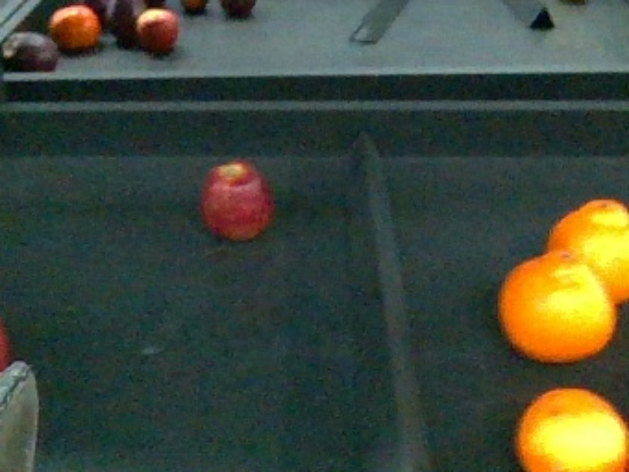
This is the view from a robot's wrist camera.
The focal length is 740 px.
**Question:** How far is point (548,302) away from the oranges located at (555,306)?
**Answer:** 0.7 centimetres

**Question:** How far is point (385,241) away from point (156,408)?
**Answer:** 25.3 centimetres

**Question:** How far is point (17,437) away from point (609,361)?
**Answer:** 64.4 centimetres

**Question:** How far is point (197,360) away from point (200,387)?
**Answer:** 3.5 centimetres

